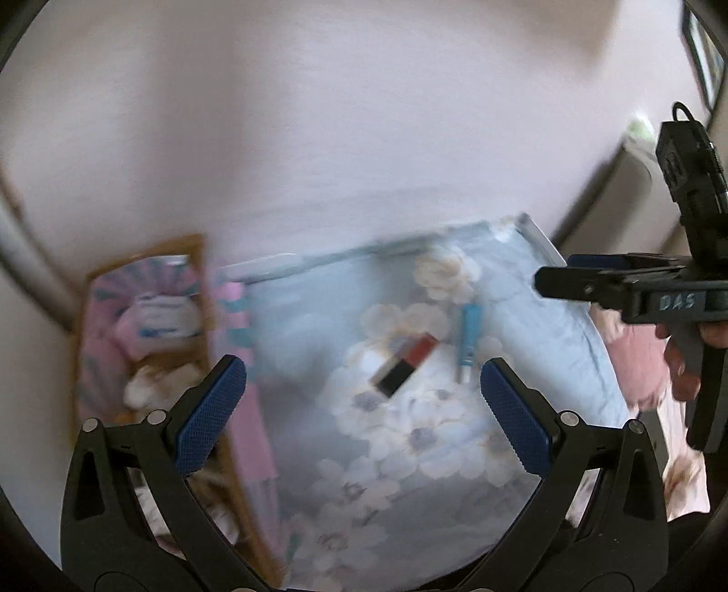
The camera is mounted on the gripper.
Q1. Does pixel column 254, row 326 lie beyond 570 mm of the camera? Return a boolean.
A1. False

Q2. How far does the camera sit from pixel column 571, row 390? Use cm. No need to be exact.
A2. 29 cm or so.

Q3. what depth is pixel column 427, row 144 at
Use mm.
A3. Depth: 263 mm.

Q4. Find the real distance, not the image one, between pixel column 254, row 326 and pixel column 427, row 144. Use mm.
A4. Around 288 mm.

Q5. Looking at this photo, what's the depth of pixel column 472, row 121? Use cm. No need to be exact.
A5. Somewhere near 25 cm.

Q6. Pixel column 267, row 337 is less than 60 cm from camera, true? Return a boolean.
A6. True

